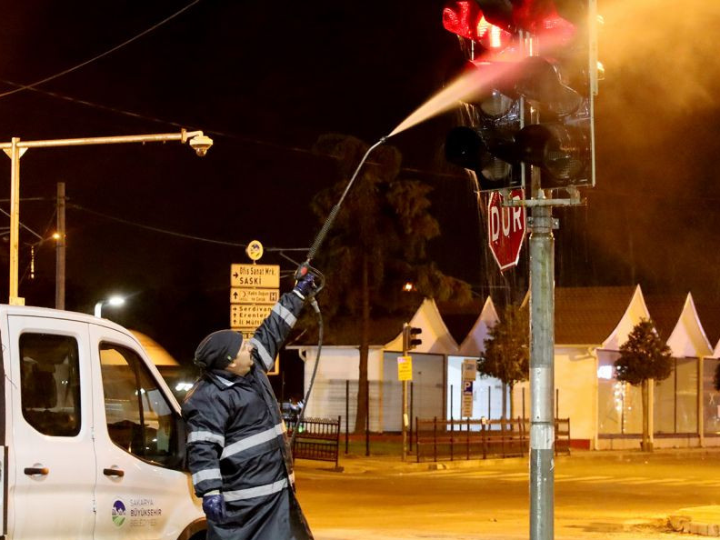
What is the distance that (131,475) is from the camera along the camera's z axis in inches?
365

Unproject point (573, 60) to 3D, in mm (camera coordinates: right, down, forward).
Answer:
(1270, -1248, 8483)

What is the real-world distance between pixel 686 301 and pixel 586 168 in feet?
165

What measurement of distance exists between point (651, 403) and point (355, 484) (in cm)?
2703

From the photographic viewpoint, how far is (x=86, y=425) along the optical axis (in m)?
9.03

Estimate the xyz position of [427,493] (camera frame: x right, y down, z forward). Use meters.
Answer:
(1.31, 4.31, 27.31)

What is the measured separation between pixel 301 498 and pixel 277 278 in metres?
3.97

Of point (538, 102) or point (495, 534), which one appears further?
point (495, 534)

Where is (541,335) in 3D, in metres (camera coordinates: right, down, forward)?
(1.11, 0.40, 8.70)

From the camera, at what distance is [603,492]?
28.3 metres

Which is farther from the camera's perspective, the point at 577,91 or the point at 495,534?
the point at 495,534

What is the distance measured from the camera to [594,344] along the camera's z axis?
5193 cm

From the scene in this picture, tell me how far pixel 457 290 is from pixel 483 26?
124ft

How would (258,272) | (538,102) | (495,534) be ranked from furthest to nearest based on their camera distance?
(258,272) → (495,534) → (538,102)

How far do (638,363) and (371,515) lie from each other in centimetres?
3083

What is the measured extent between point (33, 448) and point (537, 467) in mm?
3070

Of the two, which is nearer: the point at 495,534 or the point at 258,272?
the point at 495,534

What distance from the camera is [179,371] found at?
156 feet

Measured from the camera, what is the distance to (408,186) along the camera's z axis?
44160mm

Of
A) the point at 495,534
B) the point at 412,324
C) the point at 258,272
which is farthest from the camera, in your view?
the point at 412,324

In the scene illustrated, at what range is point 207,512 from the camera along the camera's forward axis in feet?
26.3

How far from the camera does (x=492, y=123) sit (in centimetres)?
867

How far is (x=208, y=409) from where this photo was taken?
26.6ft
